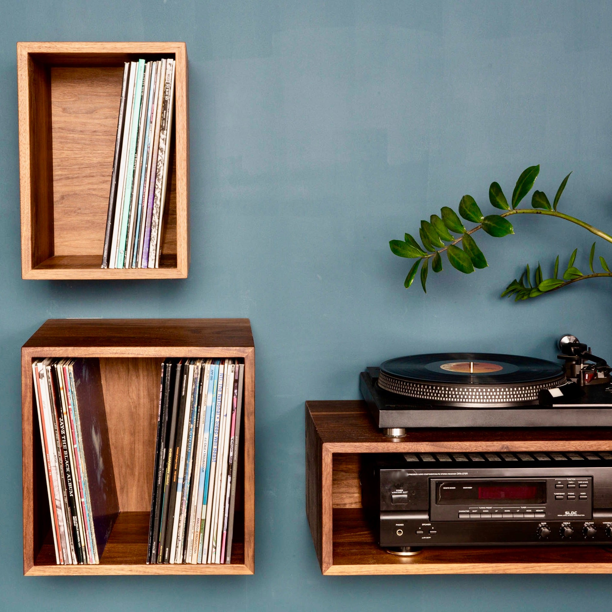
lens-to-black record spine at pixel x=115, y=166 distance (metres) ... 1.66
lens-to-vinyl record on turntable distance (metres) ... 1.60
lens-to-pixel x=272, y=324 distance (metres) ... 1.85
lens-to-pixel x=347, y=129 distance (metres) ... 1.83
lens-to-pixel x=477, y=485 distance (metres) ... 1.60
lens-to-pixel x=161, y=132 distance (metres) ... 1.66
